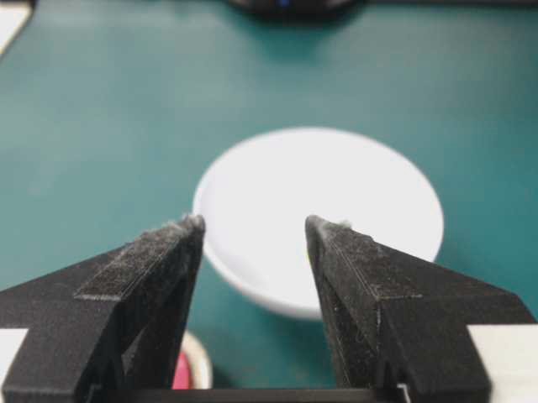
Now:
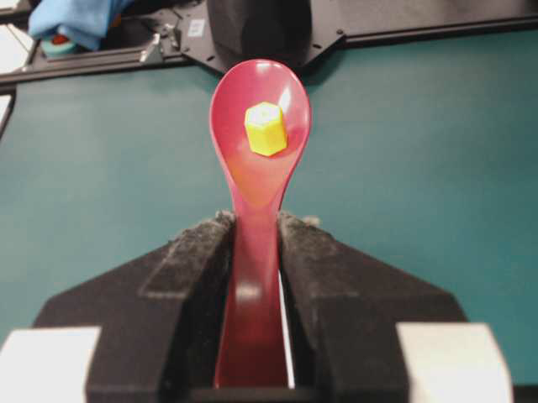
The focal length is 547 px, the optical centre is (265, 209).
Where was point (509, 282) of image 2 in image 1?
[518, 198]
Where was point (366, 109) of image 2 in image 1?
[384, 51]
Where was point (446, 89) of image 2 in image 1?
[463, 43]
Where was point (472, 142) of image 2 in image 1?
[486, 85]
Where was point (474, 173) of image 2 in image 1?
[487, 109]
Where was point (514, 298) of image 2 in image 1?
[522, 211]
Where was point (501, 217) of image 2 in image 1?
[512, 146]
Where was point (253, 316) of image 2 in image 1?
moved
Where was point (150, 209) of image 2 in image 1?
[162, 110]
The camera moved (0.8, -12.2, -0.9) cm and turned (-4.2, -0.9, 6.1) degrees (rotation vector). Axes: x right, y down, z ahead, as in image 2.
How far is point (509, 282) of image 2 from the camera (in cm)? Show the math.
Same point in image 1: (518, 198)
Lens distortion: small
With the camera's turn undone = (518, 198) rotated by (4.2, 0.9, -6.1) degrees = (525, 130)
Parallax in y = 130 - 282 = -152 px
Pixels from centre = 130 - 209 = -79 px
Depth = (focal length * move down - pixels from centre * move ahead) / parallax = (547 * (-12.2) - (-79) * (-0.9)) / (-152) = (-6673.4 - 71.1) / (-152) = -6744.5 / (-152) = 44.4 cm
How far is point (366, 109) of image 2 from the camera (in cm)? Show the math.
Same point in image 1: (384, 51)
Lens distortion: small
With the camera's turn undone = (384, 51) rotated by (4.2, 0.9, -6.1) degrees = (376, -7)
Parallax in y = -7 - 109 = -116 px
Pixels from centre = -7 - 209 = -216 px
Depth = (focal length * move down - pixels from centre * move ahead) / parallax = (547 * (-12.2) - (-216) * (-0.9)) / (-116) = (-6673.4 - 194.4) / (-116) = -6867.8 / (-116) = 59.2 cm
